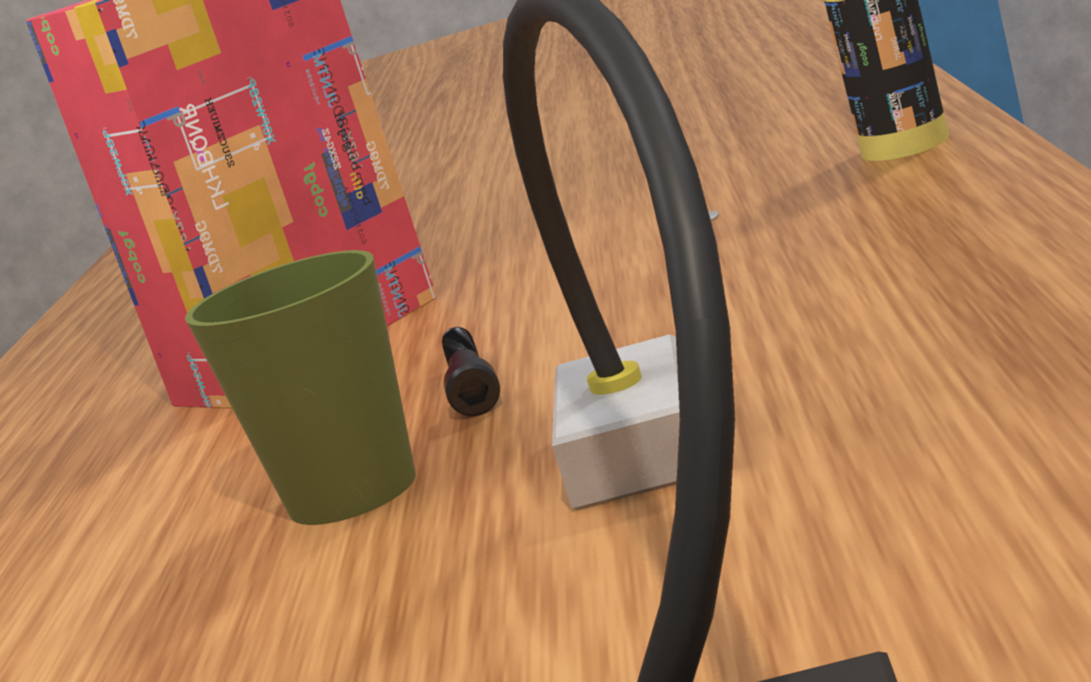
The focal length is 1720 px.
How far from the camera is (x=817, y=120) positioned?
1.144m

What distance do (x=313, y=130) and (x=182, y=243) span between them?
0.348 ft

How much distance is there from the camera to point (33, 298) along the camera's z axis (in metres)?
3.213

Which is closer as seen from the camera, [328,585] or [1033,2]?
[328,585]

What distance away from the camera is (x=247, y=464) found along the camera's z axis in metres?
0.808

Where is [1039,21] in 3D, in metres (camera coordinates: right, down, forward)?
(1.048, -0.678, 3.642)

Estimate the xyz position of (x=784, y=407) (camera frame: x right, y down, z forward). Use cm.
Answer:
(9.5, 2.6, 67.9)

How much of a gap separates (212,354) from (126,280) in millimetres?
253

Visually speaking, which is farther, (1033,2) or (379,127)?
(1033,2)

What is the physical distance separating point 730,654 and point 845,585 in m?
0.046

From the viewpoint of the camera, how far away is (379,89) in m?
1.950

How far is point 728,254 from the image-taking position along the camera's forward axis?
906 mm

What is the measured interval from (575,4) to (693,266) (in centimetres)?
10.9

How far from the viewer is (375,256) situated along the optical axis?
0.962m

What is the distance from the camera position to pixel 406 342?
3.040 ft

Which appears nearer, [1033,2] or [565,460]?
[565,460]

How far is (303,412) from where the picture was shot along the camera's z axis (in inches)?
26.84

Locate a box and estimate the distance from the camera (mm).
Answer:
(226,154), 888 mm
